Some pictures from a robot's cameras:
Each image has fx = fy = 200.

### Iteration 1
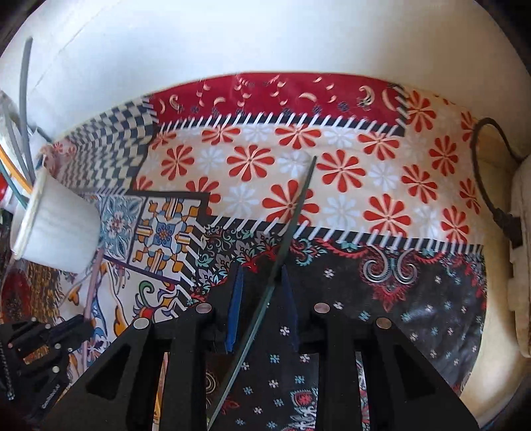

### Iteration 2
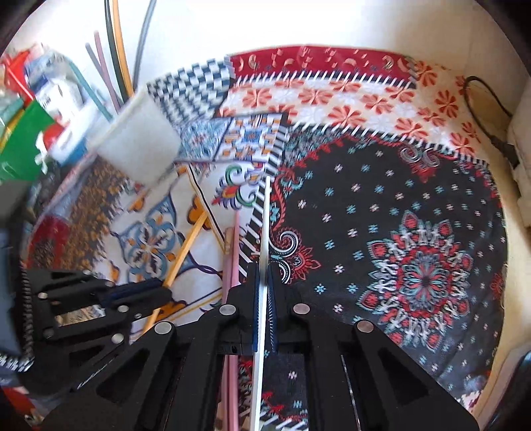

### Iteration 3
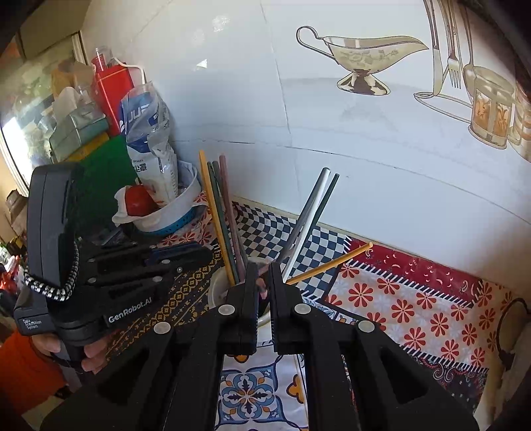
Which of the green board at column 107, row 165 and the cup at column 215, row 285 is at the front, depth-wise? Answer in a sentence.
That would be the cup.
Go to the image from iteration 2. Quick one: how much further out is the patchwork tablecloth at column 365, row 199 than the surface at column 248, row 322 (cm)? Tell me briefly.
Around 7.2 cm deeper.
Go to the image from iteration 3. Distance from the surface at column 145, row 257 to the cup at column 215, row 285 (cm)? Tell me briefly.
About 9.8 cm, straight-line.
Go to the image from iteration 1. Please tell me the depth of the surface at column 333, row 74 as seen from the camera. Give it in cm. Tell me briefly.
13.1 cm or so.
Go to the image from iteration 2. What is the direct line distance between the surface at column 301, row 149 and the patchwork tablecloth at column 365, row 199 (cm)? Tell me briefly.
About 7.3 cm apart.
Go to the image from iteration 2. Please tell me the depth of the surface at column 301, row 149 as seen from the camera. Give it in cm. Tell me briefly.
Close to 17.7 cm.
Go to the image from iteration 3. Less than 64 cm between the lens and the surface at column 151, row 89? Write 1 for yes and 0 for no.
1
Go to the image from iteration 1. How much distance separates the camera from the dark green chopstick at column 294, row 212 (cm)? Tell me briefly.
14.1 cm from the camera.
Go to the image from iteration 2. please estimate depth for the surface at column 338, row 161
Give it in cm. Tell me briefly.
Maybe 16.3 cm.
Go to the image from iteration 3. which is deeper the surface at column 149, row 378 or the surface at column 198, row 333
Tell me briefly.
The surface at column 198, row 333, I'd say.
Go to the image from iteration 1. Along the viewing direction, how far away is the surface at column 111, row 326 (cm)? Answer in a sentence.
It's 13.0 cm away.
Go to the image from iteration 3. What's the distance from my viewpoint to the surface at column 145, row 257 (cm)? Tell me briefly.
Approximately 16.0 cm.
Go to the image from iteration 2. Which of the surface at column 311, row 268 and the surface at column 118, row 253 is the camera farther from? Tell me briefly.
The surface at column 118, row 253, by depth.
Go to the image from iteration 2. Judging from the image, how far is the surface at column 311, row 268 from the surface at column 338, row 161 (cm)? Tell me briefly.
Around 9.5 cm, point to point.
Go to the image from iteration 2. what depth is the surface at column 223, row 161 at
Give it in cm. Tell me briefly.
Roughly 19.7 cm from the viewpoint.
